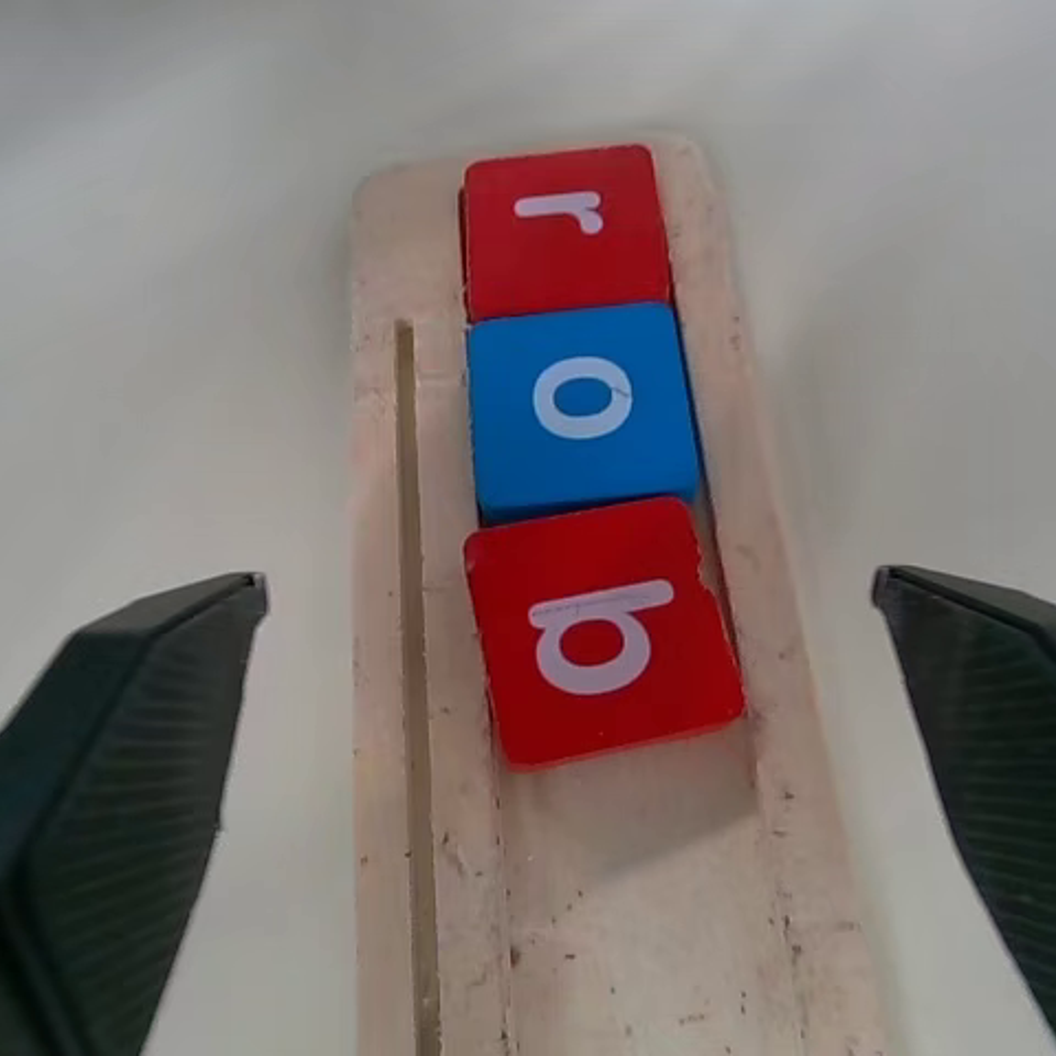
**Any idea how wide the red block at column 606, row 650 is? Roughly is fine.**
3 cm

